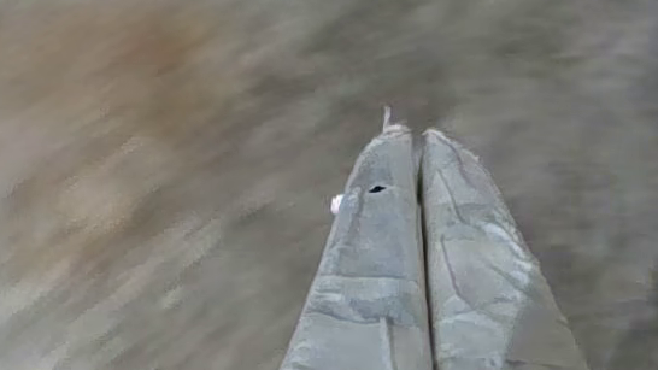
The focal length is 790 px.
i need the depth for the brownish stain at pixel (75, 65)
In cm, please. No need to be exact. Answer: 71 centimetres
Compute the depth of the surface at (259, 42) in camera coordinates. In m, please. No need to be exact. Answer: 0.71 metres
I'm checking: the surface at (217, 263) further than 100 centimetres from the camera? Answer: No
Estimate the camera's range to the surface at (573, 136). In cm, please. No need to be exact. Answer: 69 centimetres
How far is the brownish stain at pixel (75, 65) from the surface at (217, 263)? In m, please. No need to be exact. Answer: 0.23 metres
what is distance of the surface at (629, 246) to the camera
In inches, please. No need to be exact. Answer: 26 inches
